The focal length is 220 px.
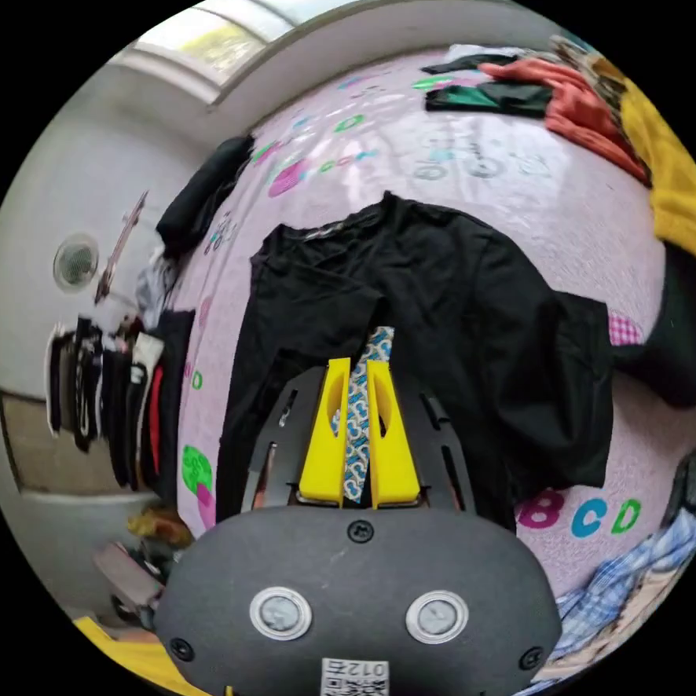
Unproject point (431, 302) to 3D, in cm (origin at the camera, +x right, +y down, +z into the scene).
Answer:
(8.2, -4.6, 20.5)

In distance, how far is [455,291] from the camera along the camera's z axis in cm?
19.2

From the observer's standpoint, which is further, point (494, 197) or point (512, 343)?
point (494, 197)

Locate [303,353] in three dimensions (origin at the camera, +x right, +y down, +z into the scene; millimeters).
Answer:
(-53, 6, 260)

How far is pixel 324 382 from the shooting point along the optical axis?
0.321 ft

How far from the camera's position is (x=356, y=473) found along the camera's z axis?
20.5 centimetres

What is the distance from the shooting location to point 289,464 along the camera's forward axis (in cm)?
6.3

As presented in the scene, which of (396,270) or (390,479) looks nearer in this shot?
(390,479)

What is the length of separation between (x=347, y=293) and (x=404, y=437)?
0.675 feet

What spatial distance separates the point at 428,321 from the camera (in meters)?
0.20

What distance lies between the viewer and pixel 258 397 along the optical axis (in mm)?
285

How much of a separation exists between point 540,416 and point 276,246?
420 millimetres

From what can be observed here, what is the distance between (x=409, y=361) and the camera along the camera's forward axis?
0.664 feet

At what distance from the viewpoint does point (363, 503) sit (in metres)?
0.19

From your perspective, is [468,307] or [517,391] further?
[468,307]

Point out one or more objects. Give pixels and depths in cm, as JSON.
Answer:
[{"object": "blue-and-white patterned strip", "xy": [360, 415], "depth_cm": 21.7}, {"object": "shirt", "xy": [480, 329], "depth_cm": 16.2}]

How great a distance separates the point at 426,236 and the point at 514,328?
0.14 meters

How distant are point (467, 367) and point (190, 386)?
0.52 metres
